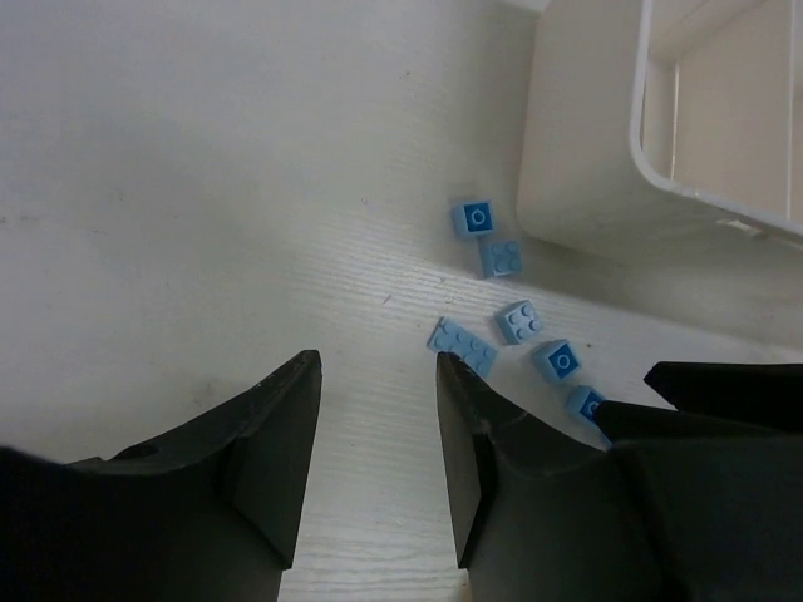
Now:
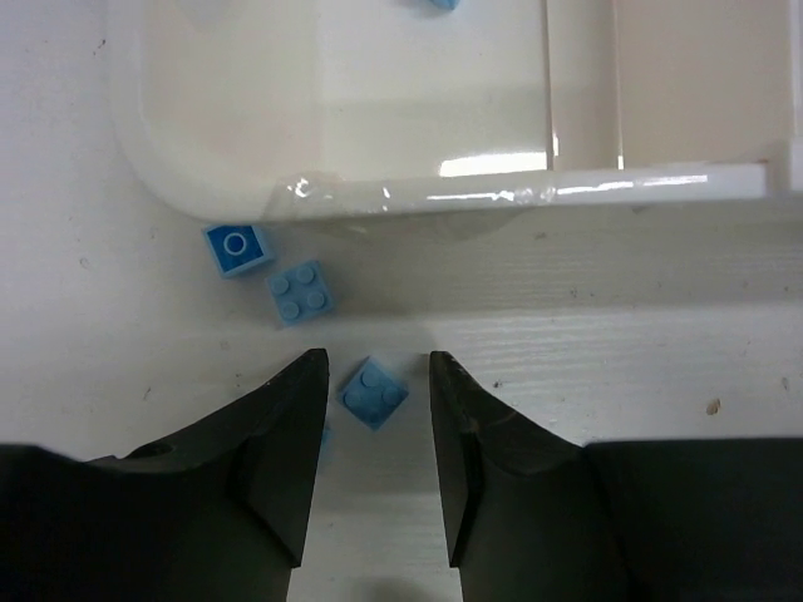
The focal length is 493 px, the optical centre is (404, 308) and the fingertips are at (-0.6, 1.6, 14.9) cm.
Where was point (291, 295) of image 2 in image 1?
[503, 257]
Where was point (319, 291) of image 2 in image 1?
[518, 260]
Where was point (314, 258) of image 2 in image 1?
[517, 240]
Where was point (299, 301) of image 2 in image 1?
[507, 262]
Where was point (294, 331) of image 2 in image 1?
[489, 283]
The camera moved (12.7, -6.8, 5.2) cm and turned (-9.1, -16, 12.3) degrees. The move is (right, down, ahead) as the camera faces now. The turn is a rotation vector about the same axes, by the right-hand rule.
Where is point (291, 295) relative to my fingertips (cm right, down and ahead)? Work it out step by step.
Match in image 1: (503, 257)
Lens distortion: small
With the camera's turn undone = (503, 257) rotated by (9.1, 16, -12.3) degrees = (640, 127)
Parallax in x = 640 - 291 = 349 px
Pixels from centre = 640 - 404 = 236 px
Depth = (focal length × move right - pixels from centre × move ahead) / parallax = (493 × 12.7 - 236 × 5.2) / 349 = (6261.1 - 1227.2) / 349 = 5033.9 / 349 = 14.4 cm
Right of the camera = (x - centre x) × depth / focal length = (291 - 404) × 14.4 / 493 = -3.3 cm
Down from the camera = (y - centre y) × depth / focal length = (295 - 308) × 14.4 / 493 = -0.4 cm
Offset = (right, down, depth) - fingertips = (-3.3, -0.4, 14.4) - (-0.6, 1.6, 14.9) = (-2.7, -2.0, -0.5) cm
Would closing now pinch that exact spot? maybe
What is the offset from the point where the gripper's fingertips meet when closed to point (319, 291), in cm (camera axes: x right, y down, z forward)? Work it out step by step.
Match in image 1: (518, 260)
Lens distortion: small
With the camera's turn undone = (518, 260) rotated by (9.1, 16, -12.3) degrees = (659, 126)
Parallax in x = 659 - 319 = 340 px
Pixels from centre = 659 - 404 = 255 px
Depth = (focal length × move right - pixels from centre × move ahead) / parallax = (493 × 12.7 - 255 × 5.2) / 340 = (6261.1 - 1326) / 340 = 4935.1 / 340 = 14.5 cm
Right of the camera = (x - centre x) × depth / focal length = (319 - 404) × 14.5 / 493 = -2.5 cm
Down from the camera = (y - centre y) × depth / focal length = (291 - 308) × 14.5 / 493 = -0.5 cm
Offset = (right, down, depth) - fingertips = (-2.5, -0.5, 14.5) - (-0.6, 1.6, 14.9) = (-1.9, -2.1, -0.4) cm
Would closing now pinch that exact spot? maybe
